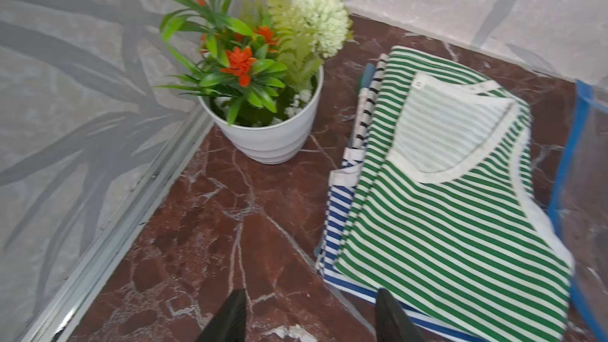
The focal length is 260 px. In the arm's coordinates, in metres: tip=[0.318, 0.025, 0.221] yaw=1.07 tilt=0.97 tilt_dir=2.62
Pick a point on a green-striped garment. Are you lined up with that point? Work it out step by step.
Green-striped garment: at (449, 237)
Going straight down, the gripper lands at: (304, 307)
Error right in the image ≈ 0.145 m
Error up in the image ≈ 0.056 m
Image right, in the arm's axes = (cos(yaw), sin(yaw)) = (cos(1.07), sin(1.07)) = (0.480, 0.877)
Image up, in the arm's axes = (-sin(yaw), cos(yaw)) = (-0.877, 0.480)
Move = error right · image right + error up · image up = 0.145 · (0.480, 0.877) + 0.056 · (-0.877, 0.480) = (0.020, 0.154) m
Goal = tip + move = (0.318, 0.025) + (0.020, 0.154) = (0.338, 0.179) m
Length of the move = √(0.020² + 0.154²) = 0.155 m
Lined up (within 0.02 m)? 0.155 ≥ 0.02, so no
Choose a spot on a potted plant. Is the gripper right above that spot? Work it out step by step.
Potted plant: at (255, 78)
Going straight down, the gripper lands at: (304, 307)
Error right in the image ≈ -0.045 m
Error up in the image ≈ 0.164 m
Image right, in the arm's axes = (cos(yaw), sin(yaw)) = (cos(1.07), sin(1.07)) = (0.480, 0.877)
Image up, in the arm's axes = (-sin(yaw), cos(yaw)) = (-0.877, 0.480)
Move = error right · image right + error up · image up = -0.045 · (0.480, 0.877) + 0.164 · (-0.877, 0.480) = (-0.165, 0.039) m
Goal = tip + move = (0.318, 0.025) + (-0.165, 0.039) = (0.153, 0.064) m
Length of the move = √((-0.165)² + 0.039²) = 0.170 m
Lined up (within 0.02 m)? 0.170 ≥ 0.02, so no
